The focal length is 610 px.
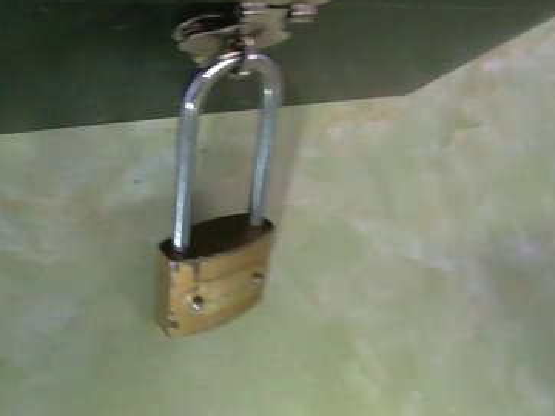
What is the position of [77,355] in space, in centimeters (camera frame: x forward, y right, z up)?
(14.5, -4.8, -3.5)

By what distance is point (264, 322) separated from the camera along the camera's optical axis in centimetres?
17.5

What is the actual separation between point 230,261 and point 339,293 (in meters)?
0.058

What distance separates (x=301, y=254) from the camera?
187 millimetres

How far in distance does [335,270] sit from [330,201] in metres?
0.023

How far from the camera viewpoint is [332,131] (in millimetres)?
205

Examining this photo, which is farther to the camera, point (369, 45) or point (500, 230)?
point (500, 230)

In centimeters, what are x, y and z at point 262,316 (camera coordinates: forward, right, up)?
(17.5, -0.4, -3.1)

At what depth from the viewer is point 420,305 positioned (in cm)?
20.9

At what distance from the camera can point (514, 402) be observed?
0.224 m

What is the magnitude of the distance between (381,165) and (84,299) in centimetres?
11.3

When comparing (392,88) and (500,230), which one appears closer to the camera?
(392,88)

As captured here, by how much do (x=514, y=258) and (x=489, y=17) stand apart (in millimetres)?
118

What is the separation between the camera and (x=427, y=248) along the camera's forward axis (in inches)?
8.55

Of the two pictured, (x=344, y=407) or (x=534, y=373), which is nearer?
(x=344, y=407)

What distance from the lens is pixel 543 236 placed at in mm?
256

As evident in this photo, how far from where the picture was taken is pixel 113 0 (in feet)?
0.309

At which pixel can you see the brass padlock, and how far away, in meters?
[215, 284], 0.146 meters
